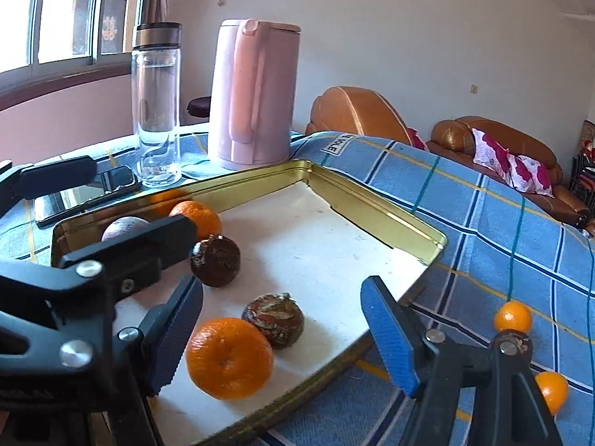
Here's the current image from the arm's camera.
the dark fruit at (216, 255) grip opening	1.5 inches
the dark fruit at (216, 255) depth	7.7 inches
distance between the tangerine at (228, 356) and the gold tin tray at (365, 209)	8.3 inches
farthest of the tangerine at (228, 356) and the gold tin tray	the gold tin tray
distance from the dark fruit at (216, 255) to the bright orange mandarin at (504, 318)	9.8 inches
